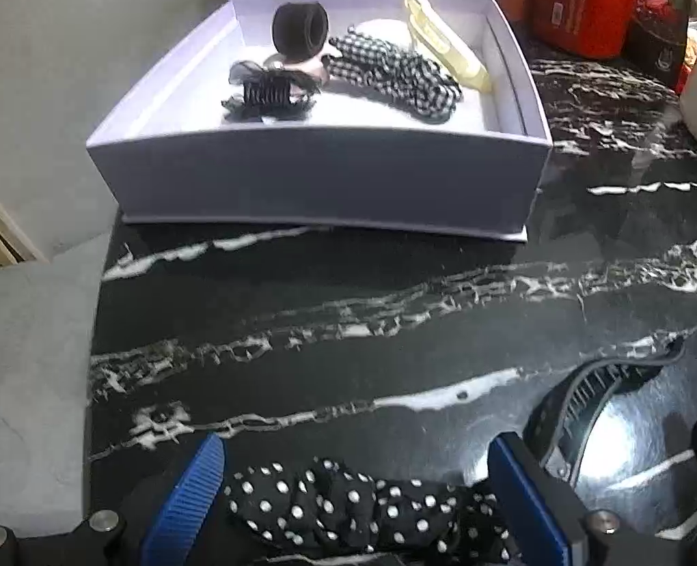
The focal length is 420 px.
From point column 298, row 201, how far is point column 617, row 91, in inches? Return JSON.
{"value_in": 11.8}

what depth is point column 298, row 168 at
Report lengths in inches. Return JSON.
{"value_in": 7.0}

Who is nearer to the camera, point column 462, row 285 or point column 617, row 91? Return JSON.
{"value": "point column 462, row 285"}

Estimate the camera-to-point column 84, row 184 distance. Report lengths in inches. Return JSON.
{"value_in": 23.0}

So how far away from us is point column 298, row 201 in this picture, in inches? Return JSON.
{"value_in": 7.7}

